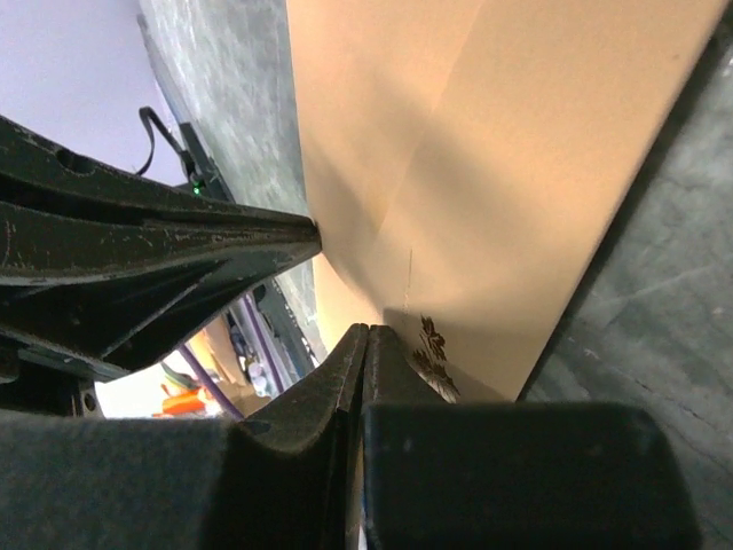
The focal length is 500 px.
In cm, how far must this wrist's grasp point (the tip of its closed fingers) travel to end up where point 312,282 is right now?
9.0

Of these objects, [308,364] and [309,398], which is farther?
[308,364]

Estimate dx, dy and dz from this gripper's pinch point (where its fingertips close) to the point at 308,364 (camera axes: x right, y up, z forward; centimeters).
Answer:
(-4.0, -4.1, 18.0)

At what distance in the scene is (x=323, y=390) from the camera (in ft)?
0.304

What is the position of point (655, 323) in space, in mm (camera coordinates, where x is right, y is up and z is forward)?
(36, -6, 59)

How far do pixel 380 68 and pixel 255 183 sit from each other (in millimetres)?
192

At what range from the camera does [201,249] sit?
15.0cm

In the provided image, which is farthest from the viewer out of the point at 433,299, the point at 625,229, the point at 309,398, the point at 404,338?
the point at 404,338

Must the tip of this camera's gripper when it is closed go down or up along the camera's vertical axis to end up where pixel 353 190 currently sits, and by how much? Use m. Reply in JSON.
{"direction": "up", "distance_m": 0.041}

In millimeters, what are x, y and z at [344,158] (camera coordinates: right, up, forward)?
(-6, 32, 136)

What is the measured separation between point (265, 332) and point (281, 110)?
321mm

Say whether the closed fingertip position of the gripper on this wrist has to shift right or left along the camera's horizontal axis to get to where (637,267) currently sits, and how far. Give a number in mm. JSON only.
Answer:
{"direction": "right", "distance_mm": 31}

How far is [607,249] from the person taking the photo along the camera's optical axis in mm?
62

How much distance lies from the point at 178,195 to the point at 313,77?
55 millimetres

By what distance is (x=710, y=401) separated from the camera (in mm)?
56

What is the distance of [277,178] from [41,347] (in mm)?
115

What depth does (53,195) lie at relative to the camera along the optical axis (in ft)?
0.419

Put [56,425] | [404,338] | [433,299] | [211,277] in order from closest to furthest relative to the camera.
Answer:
[56,425] < [433,299] < [404,338] < [211,277]

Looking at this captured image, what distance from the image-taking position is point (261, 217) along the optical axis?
0.169 m

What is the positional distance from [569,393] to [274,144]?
162mm

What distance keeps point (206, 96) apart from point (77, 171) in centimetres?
21.6

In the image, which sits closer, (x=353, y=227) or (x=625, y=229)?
(x=625, y=229)

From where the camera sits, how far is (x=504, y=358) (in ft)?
0.305

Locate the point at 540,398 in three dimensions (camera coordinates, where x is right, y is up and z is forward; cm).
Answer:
(3.2, -2.2, 8.9)

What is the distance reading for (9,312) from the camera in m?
0.125

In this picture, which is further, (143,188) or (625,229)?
(143,188)

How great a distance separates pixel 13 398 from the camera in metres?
0.144
